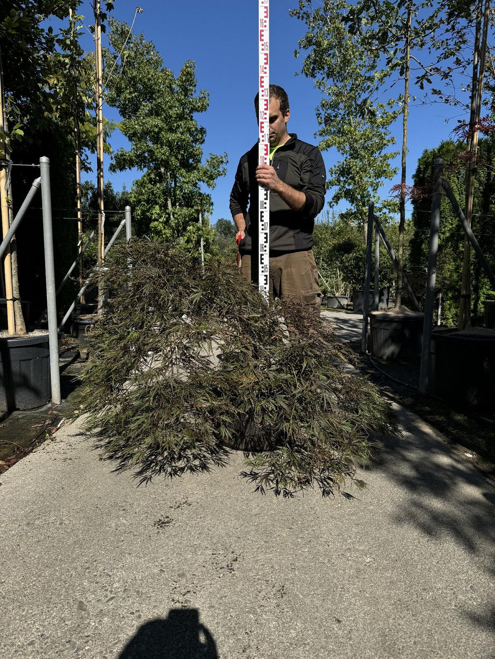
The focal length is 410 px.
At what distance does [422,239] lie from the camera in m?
10.4

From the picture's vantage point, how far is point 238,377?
2.23 metres

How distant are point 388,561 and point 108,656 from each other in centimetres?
112

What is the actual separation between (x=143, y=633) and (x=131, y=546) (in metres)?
0.48

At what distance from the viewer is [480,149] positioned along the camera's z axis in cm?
764

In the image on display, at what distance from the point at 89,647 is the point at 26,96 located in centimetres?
626

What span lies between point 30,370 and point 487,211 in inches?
320

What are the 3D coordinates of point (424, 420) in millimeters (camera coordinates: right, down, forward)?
(1520, 787, 3555)

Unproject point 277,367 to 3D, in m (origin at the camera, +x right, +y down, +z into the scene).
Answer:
(0.17, 0.21, 2.31)

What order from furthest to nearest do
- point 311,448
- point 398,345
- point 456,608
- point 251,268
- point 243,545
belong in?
point 398,345 → point 251,268 → point 311,448 → point 243,545 → point 456,608

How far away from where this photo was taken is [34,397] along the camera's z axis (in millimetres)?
3824

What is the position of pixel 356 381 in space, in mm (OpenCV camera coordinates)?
(653, 316, 2488)

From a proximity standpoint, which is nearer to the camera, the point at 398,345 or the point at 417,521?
the point at 417,521

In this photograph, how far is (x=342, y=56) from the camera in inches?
642

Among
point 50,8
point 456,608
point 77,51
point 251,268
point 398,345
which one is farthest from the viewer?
point 398,345

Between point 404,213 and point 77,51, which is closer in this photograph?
point 77,51

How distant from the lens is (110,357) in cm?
237

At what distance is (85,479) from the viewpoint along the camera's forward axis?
248 centimetres

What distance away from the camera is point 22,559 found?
175cm

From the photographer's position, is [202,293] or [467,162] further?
[467,162]

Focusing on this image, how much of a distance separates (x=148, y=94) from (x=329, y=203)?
35.2 feet

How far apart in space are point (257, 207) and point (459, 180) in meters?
6.02

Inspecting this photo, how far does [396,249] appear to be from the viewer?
49.2 feet
